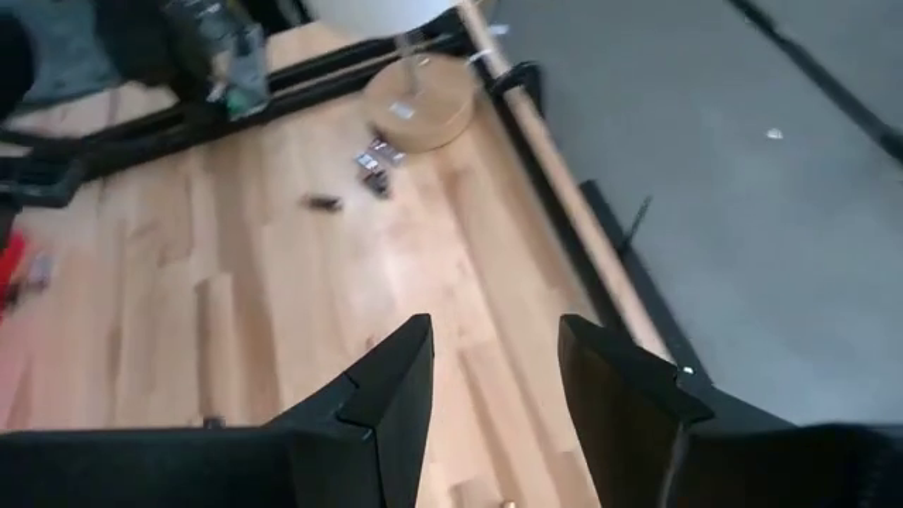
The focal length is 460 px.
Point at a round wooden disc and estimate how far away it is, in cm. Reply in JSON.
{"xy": [421, 119], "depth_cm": 55.8}
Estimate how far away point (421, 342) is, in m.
0.088
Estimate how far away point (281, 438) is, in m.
0.035
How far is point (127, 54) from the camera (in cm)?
50.5
